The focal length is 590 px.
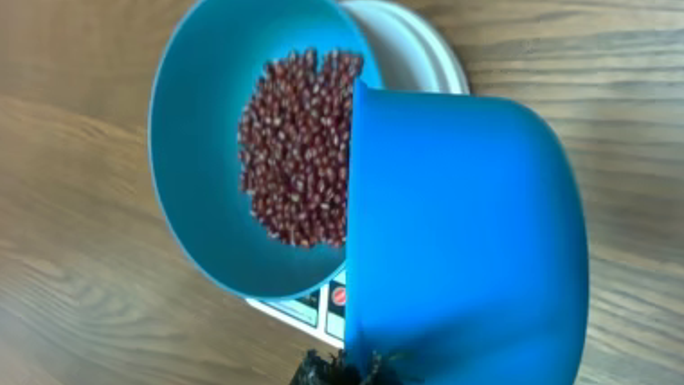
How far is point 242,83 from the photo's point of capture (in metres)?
0.372

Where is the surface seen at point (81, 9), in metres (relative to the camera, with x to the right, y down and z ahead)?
(-0.248, -0.175, 0.559)

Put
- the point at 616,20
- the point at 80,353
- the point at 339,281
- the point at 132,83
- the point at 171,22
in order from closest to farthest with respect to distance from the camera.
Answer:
the point at 616,20
the point at 339,281
the point at 171,22
the point at 132,83
the point at 80,353

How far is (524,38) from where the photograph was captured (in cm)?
31.9

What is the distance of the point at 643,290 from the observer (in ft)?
0.960

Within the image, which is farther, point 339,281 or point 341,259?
point 339,281

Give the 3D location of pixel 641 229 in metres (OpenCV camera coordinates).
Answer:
(0.153, 0.019, 0.291)

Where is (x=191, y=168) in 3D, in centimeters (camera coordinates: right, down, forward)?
(-9.3, -1.5, 36.6)

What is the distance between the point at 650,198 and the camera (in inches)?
11.33

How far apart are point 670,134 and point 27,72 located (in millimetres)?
610

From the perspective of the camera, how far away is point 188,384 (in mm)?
504

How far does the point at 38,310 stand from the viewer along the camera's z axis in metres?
0.639

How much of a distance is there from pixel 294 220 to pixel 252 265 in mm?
36

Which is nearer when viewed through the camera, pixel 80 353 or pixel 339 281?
pixel 339 281

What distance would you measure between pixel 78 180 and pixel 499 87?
17.03 inches

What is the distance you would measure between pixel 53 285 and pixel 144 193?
18.7cm

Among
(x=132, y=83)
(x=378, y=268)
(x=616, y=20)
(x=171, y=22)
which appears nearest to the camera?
(x=378, y=268)

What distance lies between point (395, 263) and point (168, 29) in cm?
44.4

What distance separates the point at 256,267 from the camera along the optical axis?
1.112 ft

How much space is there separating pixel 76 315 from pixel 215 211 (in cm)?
32.0

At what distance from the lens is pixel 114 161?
0.544 m

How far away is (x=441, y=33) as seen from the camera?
0.347 m
